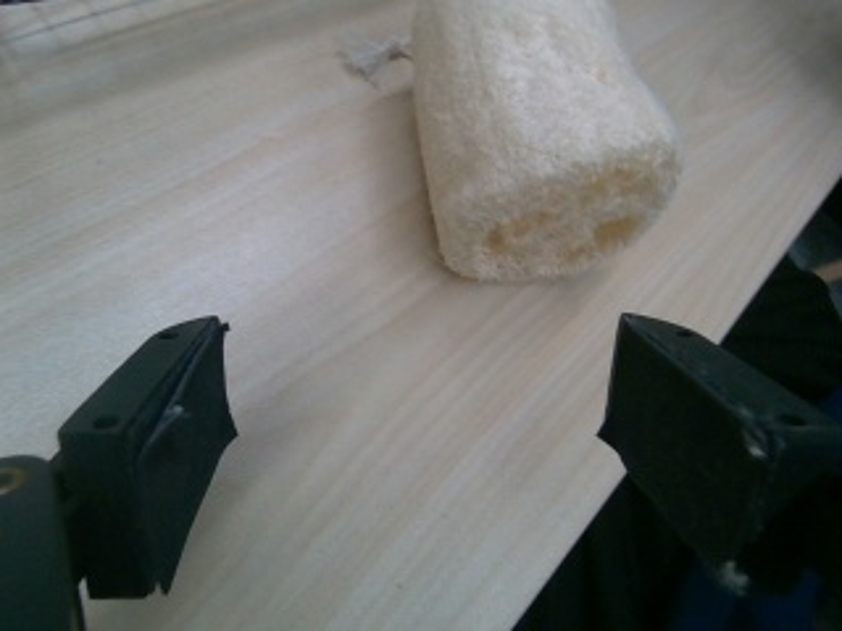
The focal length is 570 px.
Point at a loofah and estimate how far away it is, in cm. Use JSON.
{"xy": [535, 124], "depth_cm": 13.1}
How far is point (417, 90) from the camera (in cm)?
16.7
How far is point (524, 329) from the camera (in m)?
0.182
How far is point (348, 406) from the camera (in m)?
0.152
